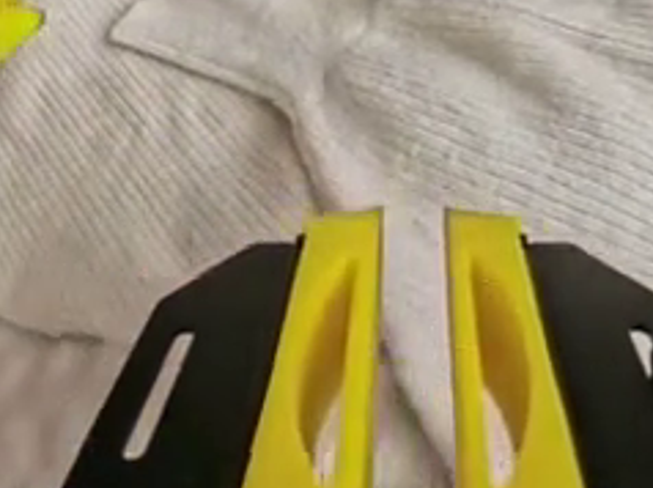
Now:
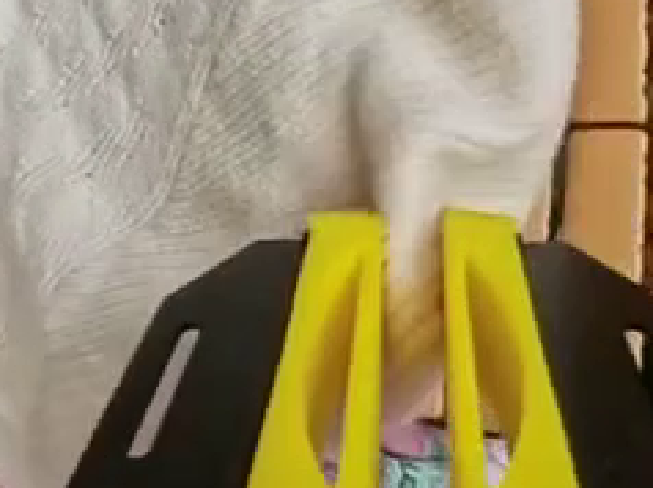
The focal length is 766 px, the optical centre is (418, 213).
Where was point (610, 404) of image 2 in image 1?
on the gripper
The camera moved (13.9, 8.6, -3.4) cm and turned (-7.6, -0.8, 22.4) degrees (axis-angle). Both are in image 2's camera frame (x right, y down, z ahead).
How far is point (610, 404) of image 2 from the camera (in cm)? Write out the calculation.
Same point in image 1: it moves with the camera, so can't triangulate
Depth ~ 8.4 cm
